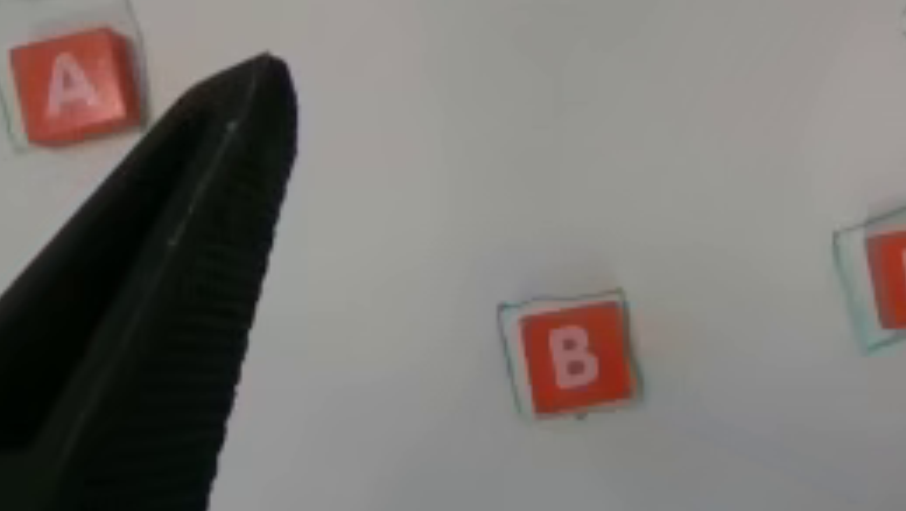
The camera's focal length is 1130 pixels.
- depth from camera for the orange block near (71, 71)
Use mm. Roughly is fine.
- ~332 millimeters
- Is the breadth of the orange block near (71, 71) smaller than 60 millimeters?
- yes
